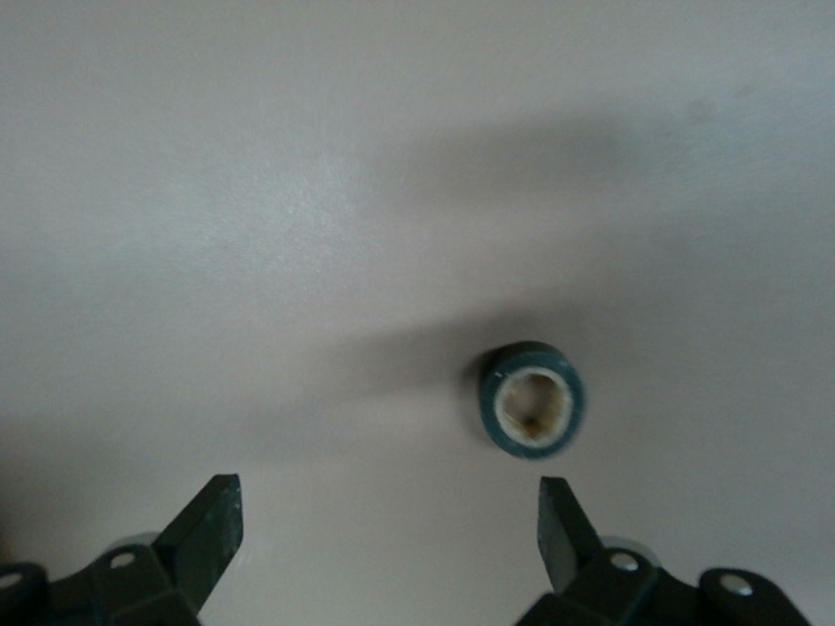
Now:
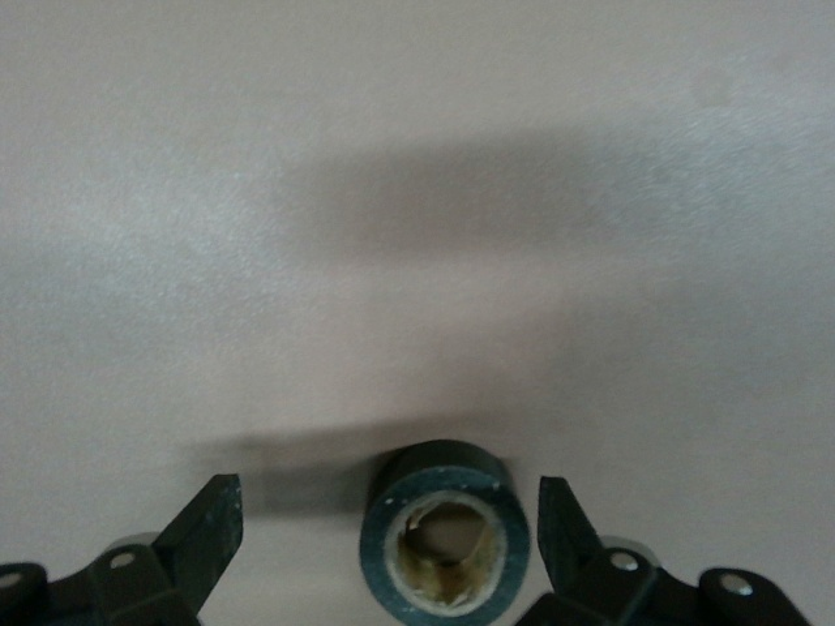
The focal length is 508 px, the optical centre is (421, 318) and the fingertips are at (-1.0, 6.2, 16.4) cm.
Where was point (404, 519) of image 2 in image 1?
[507, 385]
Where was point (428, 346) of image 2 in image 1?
[497, 266]
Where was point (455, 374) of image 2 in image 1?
[526, 287]
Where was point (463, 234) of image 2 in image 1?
[519, 187]
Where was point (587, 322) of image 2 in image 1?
[622, 249]
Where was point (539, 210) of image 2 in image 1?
[579, 166]
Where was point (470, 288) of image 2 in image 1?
[526, 227]
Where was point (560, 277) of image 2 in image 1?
[597, 216]
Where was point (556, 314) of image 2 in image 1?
[596, 243]
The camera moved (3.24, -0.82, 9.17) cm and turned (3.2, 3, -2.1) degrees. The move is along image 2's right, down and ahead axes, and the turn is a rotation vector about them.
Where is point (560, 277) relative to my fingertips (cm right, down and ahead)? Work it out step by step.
Match in image 1: (597, 216)
Lens distortion: too large to triangulate
Depth ~ 14.8 cm
Right of the camera = (x - centre x) * depth / focal length = (560 - 421) * 14.8 / 508 = 4.0 cm
Down from the camera = (y - centre y) * depth / focal length = (277 - 318) * 14.8 / 508 = -1.2 cm
Offset = (right, down, depth) - fingertips = (4.0, -1.2, 14.8) - (-1.0, 6.2, 16.4) = (5.0, -7.4, -1.6) cm
Is that point where the fingertips would close? no
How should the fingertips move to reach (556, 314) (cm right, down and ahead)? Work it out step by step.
Match in image 1: (596, 243)
Lens distortion: too large to triangulate
Depth ~ 15.0 cm
Right of the camera = (x - centre x) * depth / focal length = (556 - 421) * 15.0 / 508 = 4.0 cm
Down from the camera = (y - centre y) * depth / focal length = (314 - 318) * 15.0 / 508 = -0.1 cm
Offset = (right, down, depth) - fingertips = (4.0, -0.1, 15.0) - (-1.0, 6.2, 16.4) = (5.0, -6.3, -1.4) cm
Is that point where the fingertips would close? no
